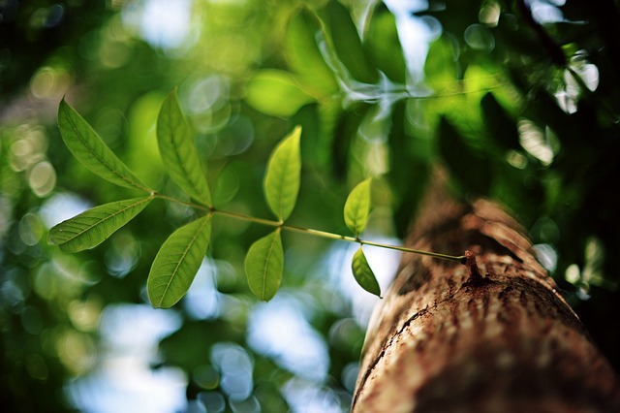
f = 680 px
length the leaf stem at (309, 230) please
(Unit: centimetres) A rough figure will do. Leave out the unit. 13
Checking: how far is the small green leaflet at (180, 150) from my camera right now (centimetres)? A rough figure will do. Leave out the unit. 32
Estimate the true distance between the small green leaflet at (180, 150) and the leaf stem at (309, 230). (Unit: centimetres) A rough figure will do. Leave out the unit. 7
